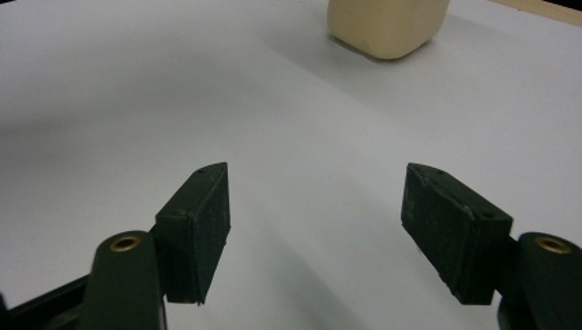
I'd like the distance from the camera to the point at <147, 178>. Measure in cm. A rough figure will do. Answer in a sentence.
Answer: Seen from the camera, the point at <147, 178> lies at a depth of 18 cm.
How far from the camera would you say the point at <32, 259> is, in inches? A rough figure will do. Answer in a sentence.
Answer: In this image, the depth of the point at <32, 259> is roughly 6 in.
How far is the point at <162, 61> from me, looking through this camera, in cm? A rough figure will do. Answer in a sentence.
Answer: The range from the camera to the point at <162, 61> is 26 cm.
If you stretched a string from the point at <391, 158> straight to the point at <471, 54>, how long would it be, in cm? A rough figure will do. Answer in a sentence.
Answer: The direct distance between the point at <391, 158> and the point at <471, 54> works out to 15 cm.
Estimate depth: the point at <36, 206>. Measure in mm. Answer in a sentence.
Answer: From the viewpoint of this photo, the point at <36, 206> is 171 mm away.
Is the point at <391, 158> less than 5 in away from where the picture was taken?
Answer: No.
